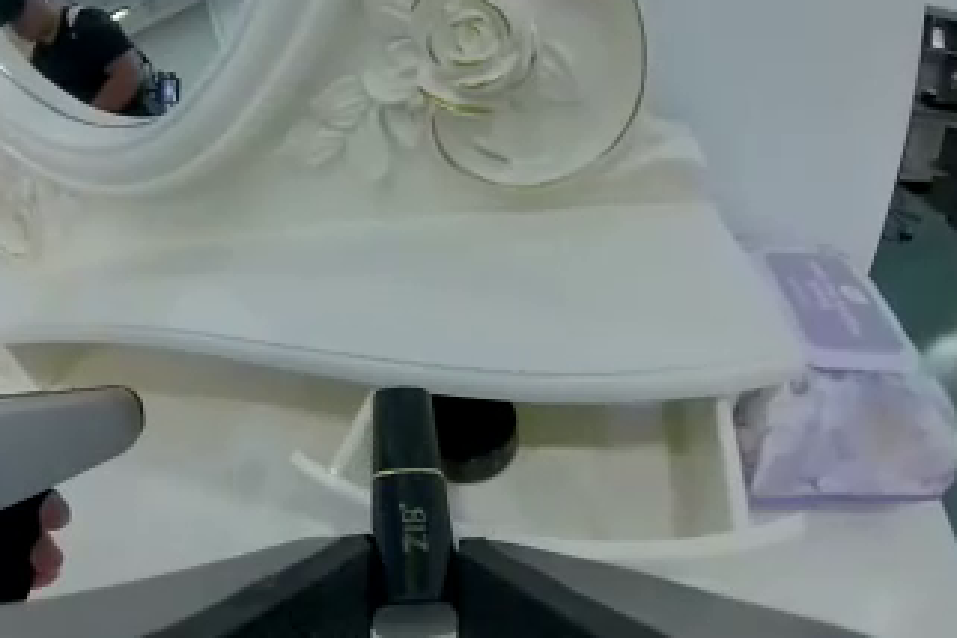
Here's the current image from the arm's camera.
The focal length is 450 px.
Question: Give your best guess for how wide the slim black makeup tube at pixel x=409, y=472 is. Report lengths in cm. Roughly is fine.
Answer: approximately 2 cm

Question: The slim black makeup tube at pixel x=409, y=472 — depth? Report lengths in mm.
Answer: approximately 116 mm

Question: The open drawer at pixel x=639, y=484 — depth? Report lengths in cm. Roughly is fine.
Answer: approximately 19 cm

